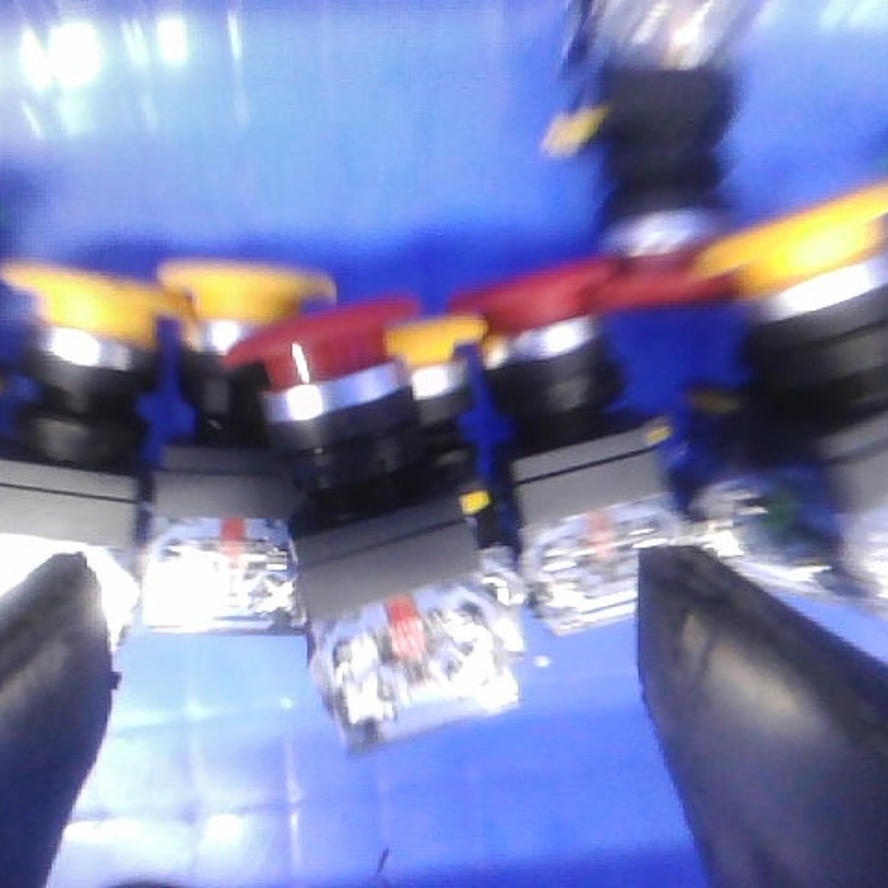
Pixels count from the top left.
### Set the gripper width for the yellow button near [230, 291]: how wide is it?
Roughly 1.2 cm

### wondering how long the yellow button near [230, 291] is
Roughly 3.6 cm

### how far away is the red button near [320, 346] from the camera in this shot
Roughly 16.3 cm

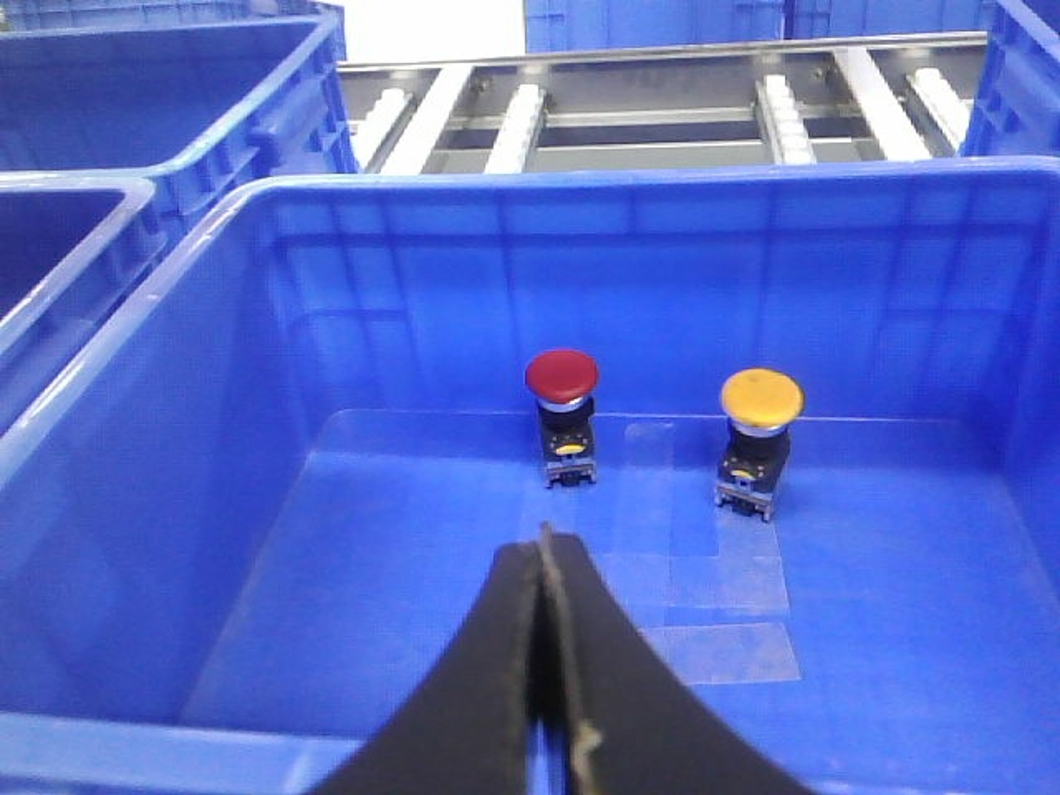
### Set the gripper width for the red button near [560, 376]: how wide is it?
Roughly 3.9 cm

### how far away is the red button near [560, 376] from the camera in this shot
Roughly 42.9 cm

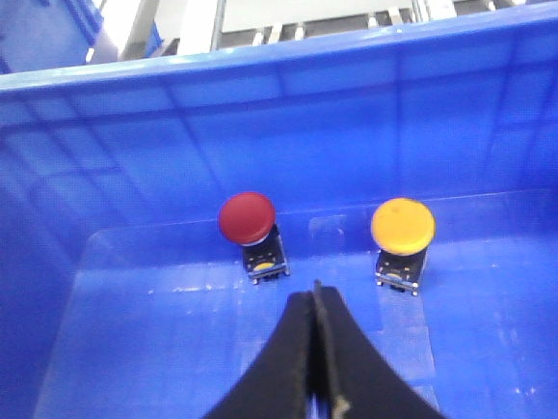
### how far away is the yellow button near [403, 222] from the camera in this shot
Roughly 29.2 cm

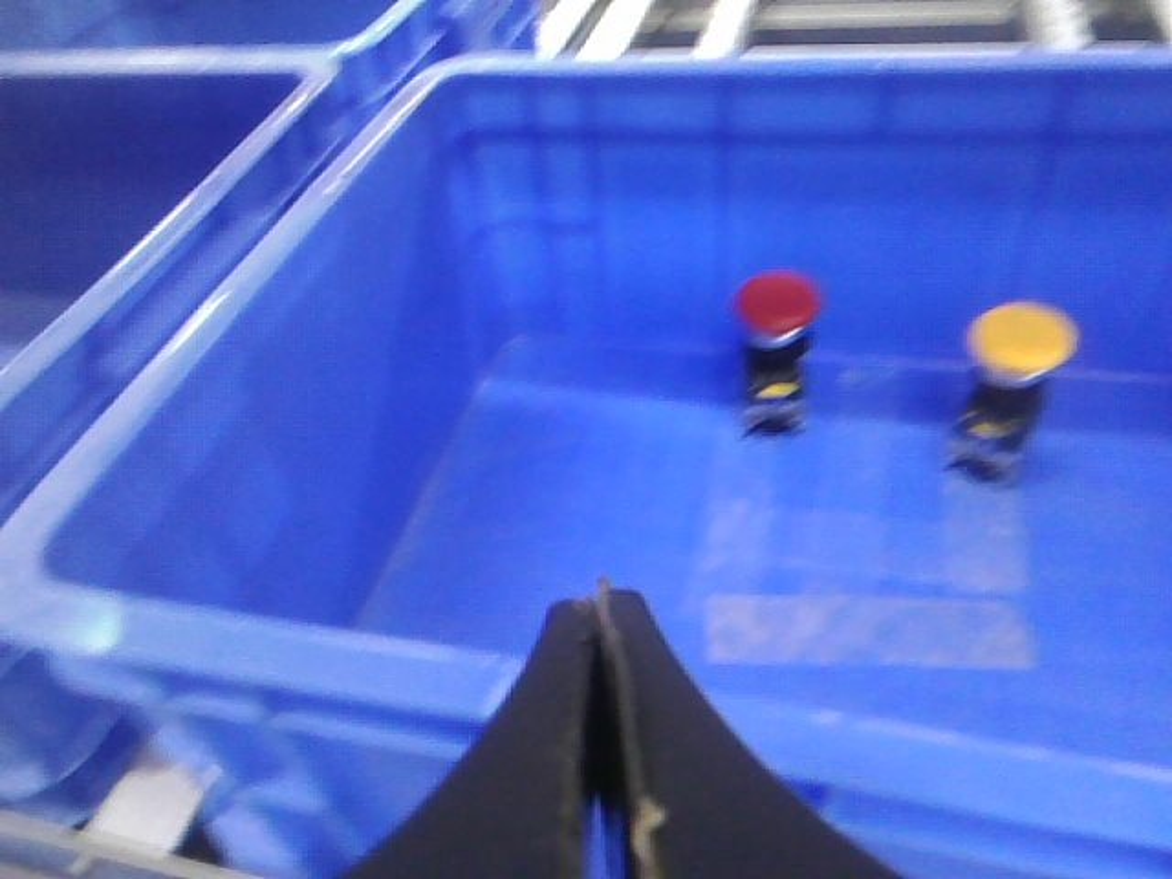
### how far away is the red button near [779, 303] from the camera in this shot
Roughly 41.1 cm

